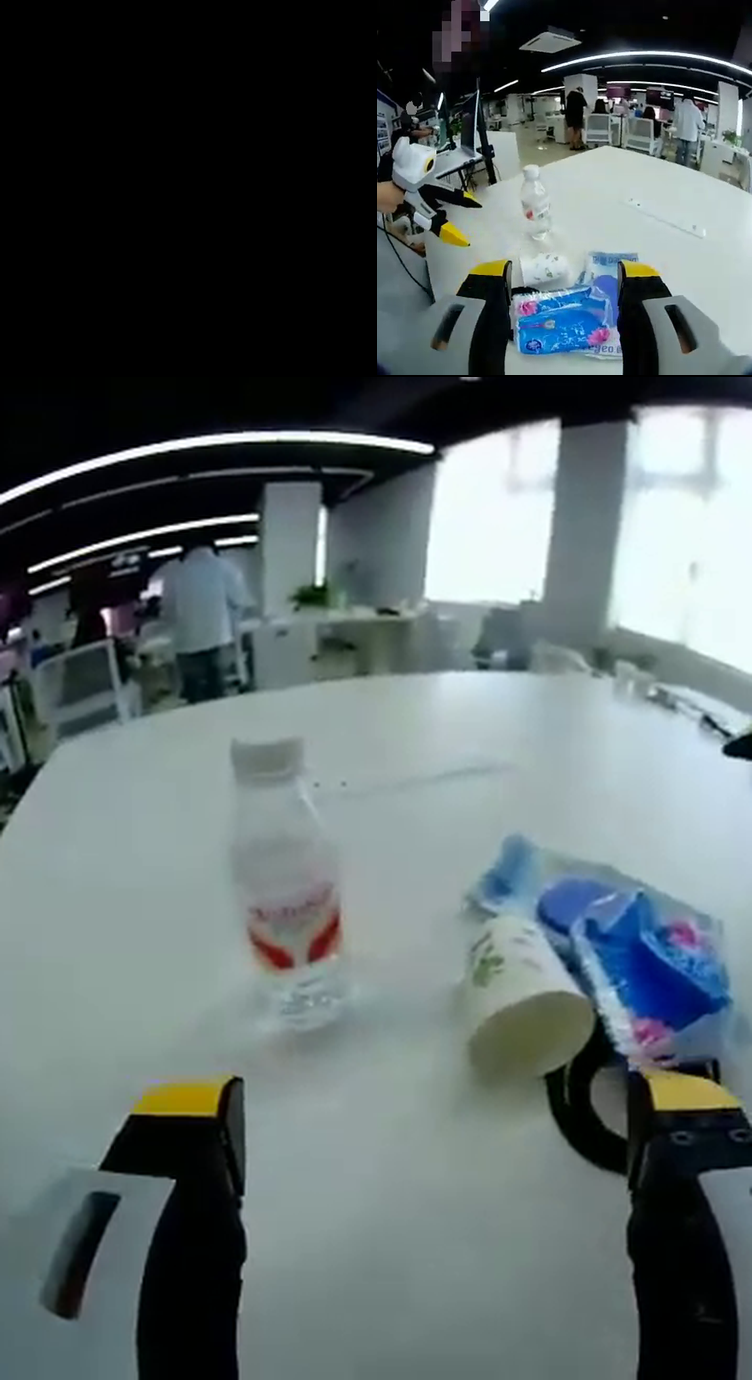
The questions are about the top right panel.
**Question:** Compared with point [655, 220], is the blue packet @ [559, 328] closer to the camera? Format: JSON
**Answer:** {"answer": true}

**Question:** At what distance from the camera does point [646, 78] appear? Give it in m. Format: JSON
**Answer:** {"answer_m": 4.009}

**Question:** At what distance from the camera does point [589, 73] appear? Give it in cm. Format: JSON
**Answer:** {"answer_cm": 457.4}

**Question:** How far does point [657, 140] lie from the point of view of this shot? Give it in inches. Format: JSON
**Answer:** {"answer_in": 89.7}

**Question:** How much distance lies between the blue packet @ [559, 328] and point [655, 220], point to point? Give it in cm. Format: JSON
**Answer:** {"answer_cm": 38.1}

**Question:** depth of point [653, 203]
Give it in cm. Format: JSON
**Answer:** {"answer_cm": 49.0}

